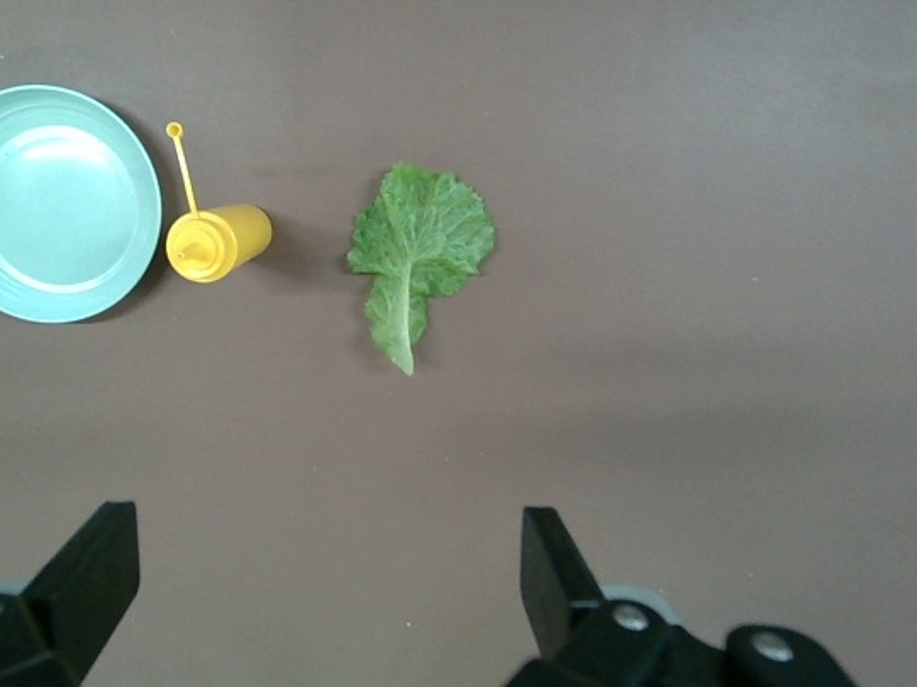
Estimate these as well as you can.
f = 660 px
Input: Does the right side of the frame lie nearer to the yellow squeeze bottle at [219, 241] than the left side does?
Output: No
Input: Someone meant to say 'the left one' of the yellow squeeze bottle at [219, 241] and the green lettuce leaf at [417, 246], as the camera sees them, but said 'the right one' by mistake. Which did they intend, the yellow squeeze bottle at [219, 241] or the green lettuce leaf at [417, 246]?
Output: The yellow squeeze bottle
